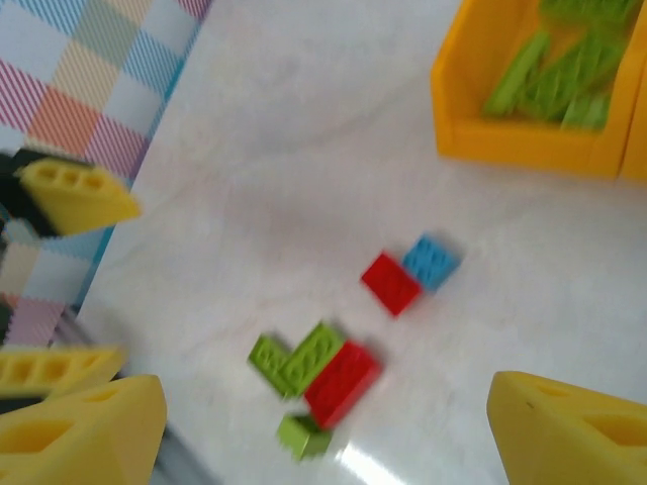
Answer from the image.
Q: If this photo were flipped upside down, would the blue brick at 430,262 appear above the small green brick at 299,433?
A: No
Q: Looking from the camera, should the label 'the blue brick at 430,262 is on the right of the small green brick at 299,433' be rejected?
A: No
Q: If the image is revealed gradually from the bottom up, which of the small green brick at 299,433 or the blue brick at 430,262 appears last?
A: The blue brick
Q: If I'm facing the camera, should I look to my right or left of the small green brick at 299,433 to find the blue brick at 430,262?
A: Left
